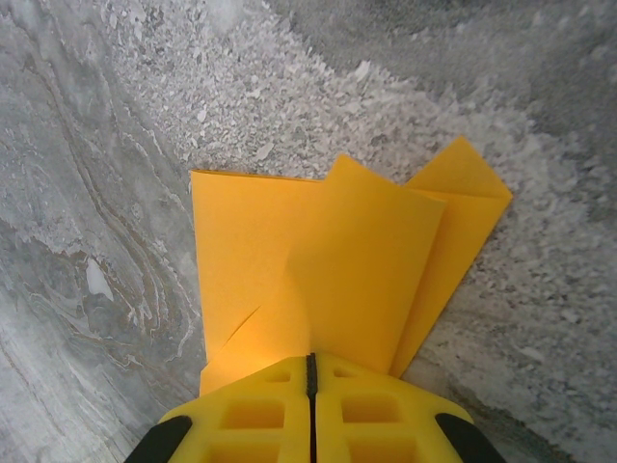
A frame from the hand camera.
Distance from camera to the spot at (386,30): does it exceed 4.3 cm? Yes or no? yes
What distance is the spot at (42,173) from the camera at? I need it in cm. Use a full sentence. The spot at (42,173) lies at roughly 16.7 cm from the camera.
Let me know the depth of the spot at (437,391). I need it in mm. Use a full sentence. From the lens, the spot at (437,391) is about 77 mm away.
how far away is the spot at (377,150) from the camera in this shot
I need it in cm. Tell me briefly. The spot at (377,150) is at a depth of 7.2 cm.
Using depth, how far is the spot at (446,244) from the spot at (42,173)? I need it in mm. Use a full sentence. The actual distance between the spot at (446,244) and the spot at (42,173) is close to 178 mm.
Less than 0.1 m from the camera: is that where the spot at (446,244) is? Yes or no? yes
